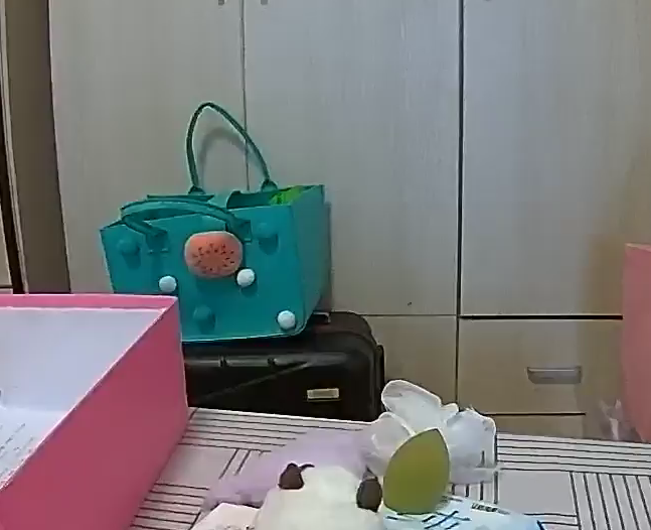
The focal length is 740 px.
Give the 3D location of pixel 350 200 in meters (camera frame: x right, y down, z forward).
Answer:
(0.041, -0.108, 1.249)

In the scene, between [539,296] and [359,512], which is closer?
[359,512]

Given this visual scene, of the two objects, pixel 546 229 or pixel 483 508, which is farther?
pixel 546 229

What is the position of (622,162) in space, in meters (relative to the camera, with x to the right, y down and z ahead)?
(0.490, -0.183, 1.184)

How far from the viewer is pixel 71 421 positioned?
15.40 inches

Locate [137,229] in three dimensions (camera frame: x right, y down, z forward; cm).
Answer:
(-27.7, -5.7, 108.4)

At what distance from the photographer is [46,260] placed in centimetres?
147.5

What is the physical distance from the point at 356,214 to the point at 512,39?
0.387 metres

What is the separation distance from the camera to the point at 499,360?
4.253 feet

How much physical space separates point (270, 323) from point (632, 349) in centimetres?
53.8

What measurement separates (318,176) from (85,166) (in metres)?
0.415

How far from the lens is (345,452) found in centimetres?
49.2

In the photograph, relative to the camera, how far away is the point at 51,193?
56.53 inches

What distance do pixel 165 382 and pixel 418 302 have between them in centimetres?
78.3

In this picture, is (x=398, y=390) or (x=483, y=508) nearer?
(x=483, y=508)

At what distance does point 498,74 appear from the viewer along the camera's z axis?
3.843 feet

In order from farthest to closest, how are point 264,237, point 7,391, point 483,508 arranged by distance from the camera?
point 264,237, point 7,391, point 483,508

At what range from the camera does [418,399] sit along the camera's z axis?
50.1 cm

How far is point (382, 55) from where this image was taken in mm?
1183

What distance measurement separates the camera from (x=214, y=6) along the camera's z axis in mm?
1188

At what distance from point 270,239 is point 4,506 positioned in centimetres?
78.0

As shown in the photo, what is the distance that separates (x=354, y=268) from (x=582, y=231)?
1.286 ft

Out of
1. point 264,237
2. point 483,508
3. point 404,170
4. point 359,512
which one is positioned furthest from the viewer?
point 404,170
